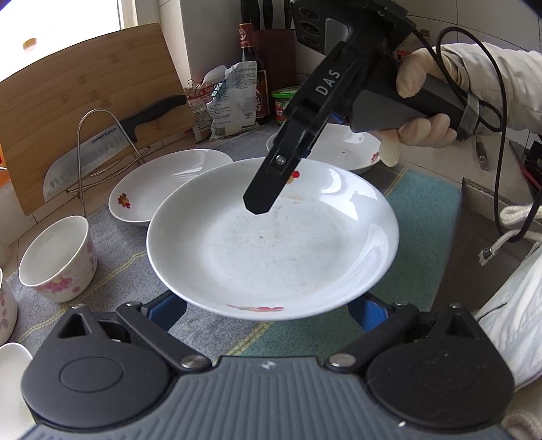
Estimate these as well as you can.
### Any white fruit-print plate in view? True or false?
true

